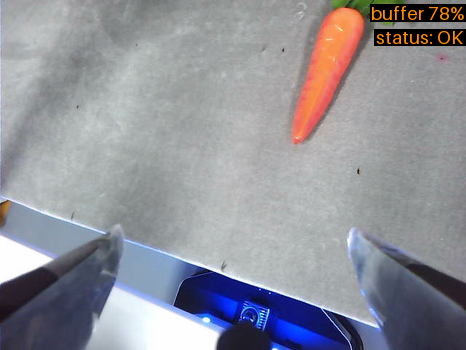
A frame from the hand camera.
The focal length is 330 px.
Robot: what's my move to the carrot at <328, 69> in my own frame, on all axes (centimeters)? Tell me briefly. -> 8.7 cm right, 5.1 cm up and 21.7 cm forward.
